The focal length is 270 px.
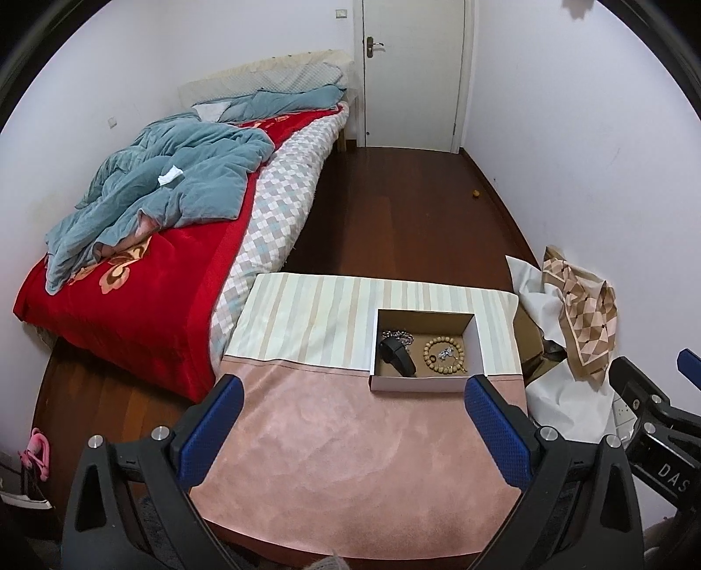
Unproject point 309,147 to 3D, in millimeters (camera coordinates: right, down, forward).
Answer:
(-191, -673, 1060)

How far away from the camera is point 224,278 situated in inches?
21.33

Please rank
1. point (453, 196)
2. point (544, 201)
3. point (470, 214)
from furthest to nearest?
point (453, 196) > point (470, 214) > point (544, 201)

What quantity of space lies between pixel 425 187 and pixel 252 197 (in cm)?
133.7

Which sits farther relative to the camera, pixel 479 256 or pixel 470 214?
pixel 470 214

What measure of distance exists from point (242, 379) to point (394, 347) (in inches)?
10.85

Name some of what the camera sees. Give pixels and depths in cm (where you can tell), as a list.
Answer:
- cloth-covered table (333,447): 37.5 cm
- open cardboard box (420,385): 39.6 cm
- black watch band (396,356)
- wooden bead bracelet (443,354)
- bed (166,228): 67.1 cm

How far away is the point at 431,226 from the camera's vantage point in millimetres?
1422

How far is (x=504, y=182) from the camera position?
4.652ft

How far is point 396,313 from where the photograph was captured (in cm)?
45.6

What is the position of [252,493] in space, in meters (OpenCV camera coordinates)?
(-0.158, 0.309, 0.319)

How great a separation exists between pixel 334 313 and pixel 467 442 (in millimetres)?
346

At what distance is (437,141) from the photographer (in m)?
2.081

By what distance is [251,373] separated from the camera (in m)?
0.451

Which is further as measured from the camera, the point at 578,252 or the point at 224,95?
the point at 224,95

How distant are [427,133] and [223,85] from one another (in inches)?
73.38

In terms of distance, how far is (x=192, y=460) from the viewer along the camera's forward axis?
63 mm

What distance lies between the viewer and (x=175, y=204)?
648 mm
